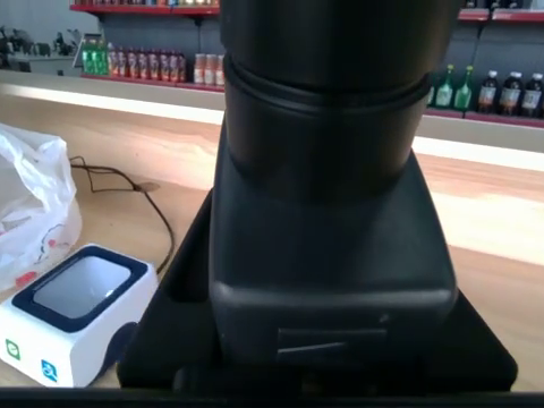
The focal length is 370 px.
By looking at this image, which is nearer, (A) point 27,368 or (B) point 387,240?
(B) point 387,240

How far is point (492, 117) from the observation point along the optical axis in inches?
58.90

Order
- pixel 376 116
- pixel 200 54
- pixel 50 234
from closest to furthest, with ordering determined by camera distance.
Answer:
pixel 376 116 → pixel 50 234 → pixel 200 54

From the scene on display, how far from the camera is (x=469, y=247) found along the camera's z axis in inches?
19.64

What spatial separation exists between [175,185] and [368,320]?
2.092ft

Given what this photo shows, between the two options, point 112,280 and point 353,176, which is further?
point 112,280

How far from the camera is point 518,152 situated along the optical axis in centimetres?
34.9

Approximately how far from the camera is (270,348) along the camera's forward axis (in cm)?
6.4

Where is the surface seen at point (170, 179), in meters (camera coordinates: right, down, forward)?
(-0.184, -0.044, 0.673)

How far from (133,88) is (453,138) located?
1.582 ft

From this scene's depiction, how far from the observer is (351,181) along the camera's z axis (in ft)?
0.22

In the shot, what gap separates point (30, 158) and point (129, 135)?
0.21 meters

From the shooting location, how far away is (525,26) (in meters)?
1.47

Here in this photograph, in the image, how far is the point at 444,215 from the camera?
49.5cm

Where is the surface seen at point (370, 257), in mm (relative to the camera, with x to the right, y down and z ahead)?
(16, 9, 63)

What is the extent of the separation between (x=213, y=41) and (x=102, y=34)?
29.44 inches

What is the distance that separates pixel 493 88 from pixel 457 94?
0.14 m

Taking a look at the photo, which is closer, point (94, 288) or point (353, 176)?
point (353, 176)

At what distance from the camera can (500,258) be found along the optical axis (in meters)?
0.48

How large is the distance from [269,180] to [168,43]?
2323mm

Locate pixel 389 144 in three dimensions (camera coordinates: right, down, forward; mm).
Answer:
(20, -10, 64)

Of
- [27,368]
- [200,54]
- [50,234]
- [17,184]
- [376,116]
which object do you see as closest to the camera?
[376,116]

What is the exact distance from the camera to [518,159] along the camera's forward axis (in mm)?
349
